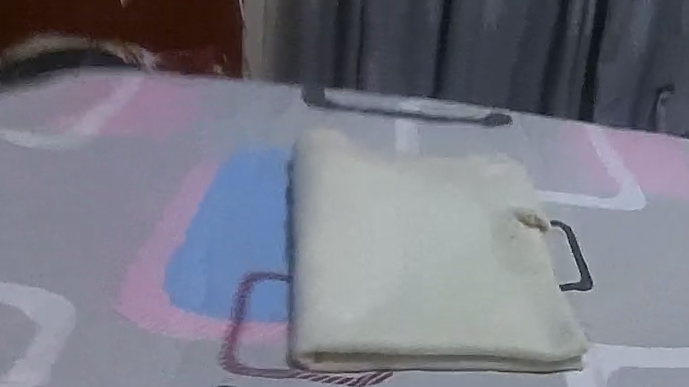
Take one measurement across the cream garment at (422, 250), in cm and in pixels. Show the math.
Actual size ≈ 18.1 cm
Edges: (293, 250), (548, 250)
Apparent size = 548 - 293 = 255 px
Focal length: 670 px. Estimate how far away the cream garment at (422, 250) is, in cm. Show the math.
Distance from the camera = focal length × actual size / apparent size = 670 × 18.1 / 255 = 47.6 cm
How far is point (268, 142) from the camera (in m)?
0.667
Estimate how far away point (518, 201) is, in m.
0.533
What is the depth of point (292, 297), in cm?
41.5
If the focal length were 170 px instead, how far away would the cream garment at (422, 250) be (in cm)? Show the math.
Distance from the camera = focal length × actual size / apparent size = 170 × 18.1 / 255 = 12.1 cm
